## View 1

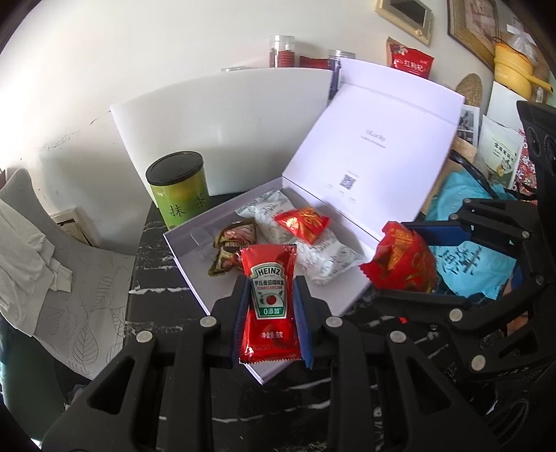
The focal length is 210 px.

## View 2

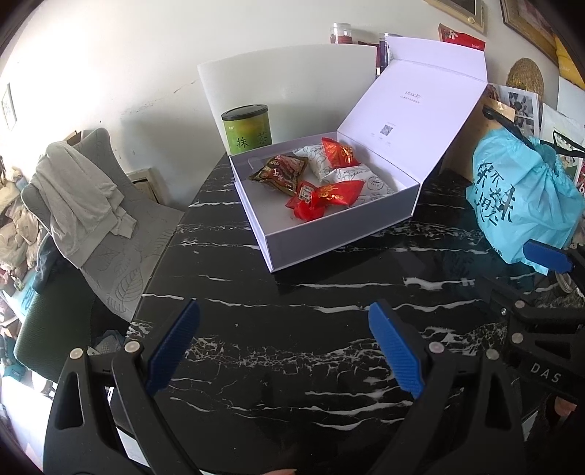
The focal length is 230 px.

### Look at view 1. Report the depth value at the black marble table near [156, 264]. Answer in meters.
0.30

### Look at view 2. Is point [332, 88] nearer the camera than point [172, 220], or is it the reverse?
point [332, 88]

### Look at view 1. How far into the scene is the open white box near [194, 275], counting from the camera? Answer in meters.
0.29

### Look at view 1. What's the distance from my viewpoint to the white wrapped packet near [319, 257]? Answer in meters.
0.26

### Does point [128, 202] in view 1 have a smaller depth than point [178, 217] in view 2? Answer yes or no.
Yes

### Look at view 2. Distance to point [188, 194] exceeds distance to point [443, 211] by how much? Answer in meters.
0.58

